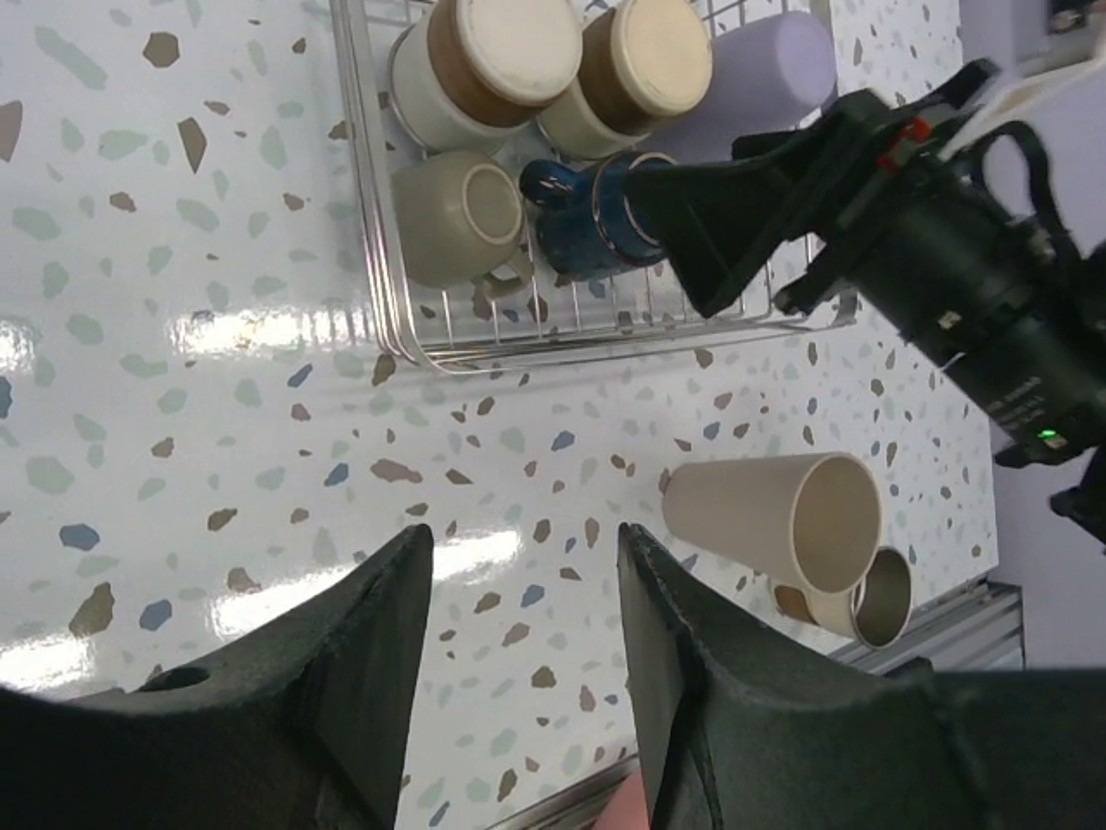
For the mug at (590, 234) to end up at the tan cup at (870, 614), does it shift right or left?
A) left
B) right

B

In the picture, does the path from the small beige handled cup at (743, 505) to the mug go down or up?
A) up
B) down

A

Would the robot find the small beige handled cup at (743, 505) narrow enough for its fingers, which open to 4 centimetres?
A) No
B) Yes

A

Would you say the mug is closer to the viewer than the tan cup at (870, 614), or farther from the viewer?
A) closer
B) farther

A

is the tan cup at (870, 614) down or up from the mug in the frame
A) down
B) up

A

